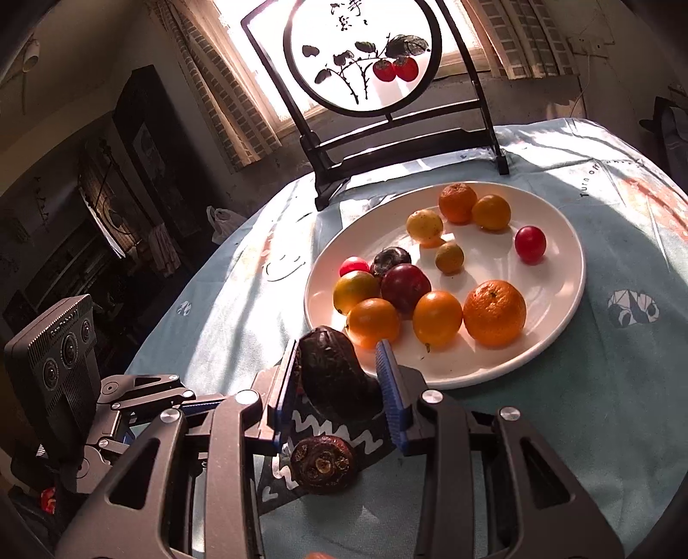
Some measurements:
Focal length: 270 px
Question: Distance of the dark mangosteen-like fruit at pixel x=322, y=466 from the lens?
Answer: Approximately 5.3 inches.

Question: What's the camera depth reading for the surface at x=250, y=406?
Answer: Approximately 2.9 inches.

Question: So how far is the dark mangosteen-like fruit at pixel x=322, y=466 from the dark wrinkled fruit at pixel x=333, y=375?
Answer: Approximately 3.7 inches.

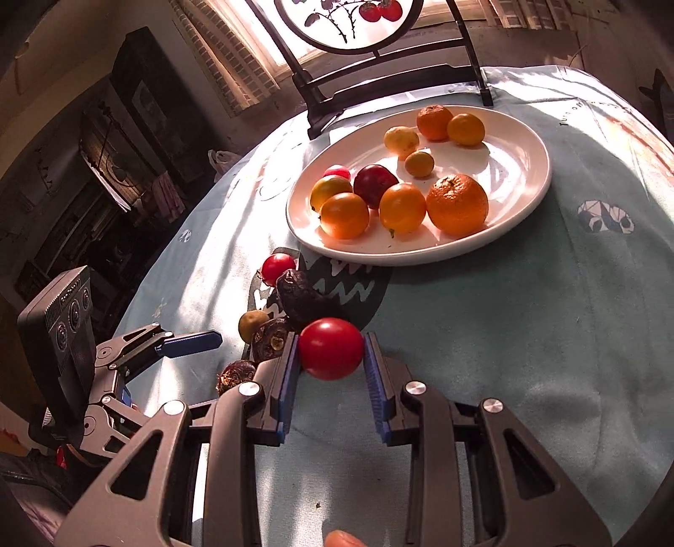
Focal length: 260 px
Question: Distance of the red tomato at pixel x=330, y=348 from the lens?
Answer: Approximately 4.3 inches.

Question: What's the camera depth reading for the surface at x=359, y=449?
Answer: Approximately 4.6 inches.

Question: So how far is the surface at x=184, y=137 from the red tomato at pixel x=330, y=348?
Answer: Approximately 71.3 inches.

